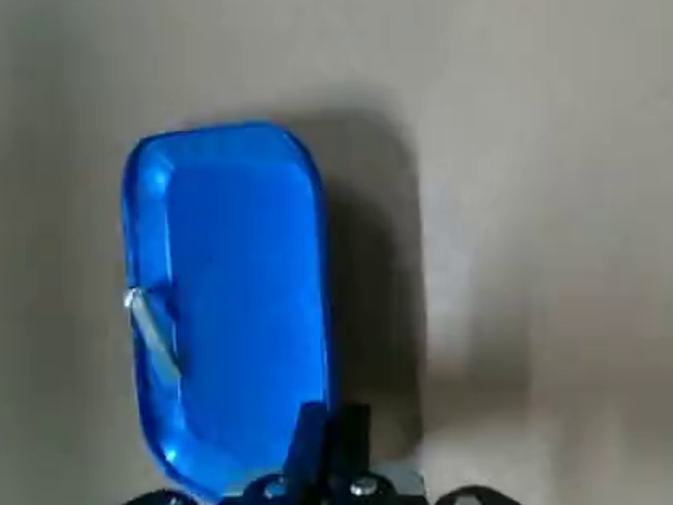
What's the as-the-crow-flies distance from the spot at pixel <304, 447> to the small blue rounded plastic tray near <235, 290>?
roughly 2.3 inches

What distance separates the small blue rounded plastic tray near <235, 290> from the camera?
roughly 6.9 inches

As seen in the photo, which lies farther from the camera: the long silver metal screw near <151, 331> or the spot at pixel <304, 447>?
the long silver metal screw near <151, 331>

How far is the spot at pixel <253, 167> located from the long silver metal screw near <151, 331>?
roughly 2.3 inches

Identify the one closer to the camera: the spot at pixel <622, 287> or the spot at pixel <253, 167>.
the spot at pixel <622, 287>

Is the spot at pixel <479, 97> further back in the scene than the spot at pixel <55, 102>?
no

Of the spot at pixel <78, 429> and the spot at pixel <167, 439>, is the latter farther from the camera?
no

